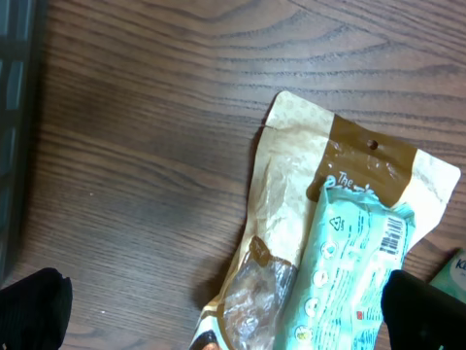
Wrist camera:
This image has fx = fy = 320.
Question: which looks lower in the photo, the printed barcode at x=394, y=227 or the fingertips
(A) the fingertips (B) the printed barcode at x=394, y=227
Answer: (A) the fingertips

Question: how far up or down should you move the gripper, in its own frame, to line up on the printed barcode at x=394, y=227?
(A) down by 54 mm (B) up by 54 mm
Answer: (A) down by 54 mm

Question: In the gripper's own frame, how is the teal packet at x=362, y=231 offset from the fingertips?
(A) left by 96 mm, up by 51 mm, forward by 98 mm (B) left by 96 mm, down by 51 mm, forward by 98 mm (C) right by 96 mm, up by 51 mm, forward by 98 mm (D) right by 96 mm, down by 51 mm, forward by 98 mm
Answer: (D) right by 96 mm, down by 51 mm, forward by 98 mm

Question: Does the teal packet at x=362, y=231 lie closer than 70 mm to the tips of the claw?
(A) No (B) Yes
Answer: (A) No

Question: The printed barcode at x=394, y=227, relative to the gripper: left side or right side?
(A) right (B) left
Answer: (A) right

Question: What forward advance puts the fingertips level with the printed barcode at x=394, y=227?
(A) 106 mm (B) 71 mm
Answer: (A) 106 mm

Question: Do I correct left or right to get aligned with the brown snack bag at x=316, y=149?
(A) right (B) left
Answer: (A) right

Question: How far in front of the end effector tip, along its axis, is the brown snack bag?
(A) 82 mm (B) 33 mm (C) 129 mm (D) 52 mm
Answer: (C) 129 mm

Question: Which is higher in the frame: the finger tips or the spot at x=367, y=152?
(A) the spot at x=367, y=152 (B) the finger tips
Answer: (A) the spot at x=367, y=152

